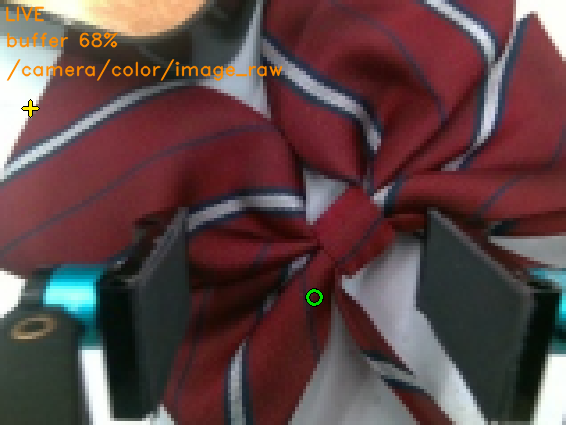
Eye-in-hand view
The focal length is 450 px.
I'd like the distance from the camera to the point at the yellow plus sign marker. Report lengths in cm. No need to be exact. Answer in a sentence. By my estimate, the point at the yellow plus sign marker is 13 cm from the camera.
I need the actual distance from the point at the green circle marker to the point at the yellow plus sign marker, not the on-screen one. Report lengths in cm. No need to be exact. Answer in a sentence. From the point at the green circle marker to the point at the yellow plus sign marker it is 10 cm.
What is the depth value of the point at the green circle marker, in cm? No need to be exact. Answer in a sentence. Looking through the camera, the point at the green circle marker is about 10 cm away.
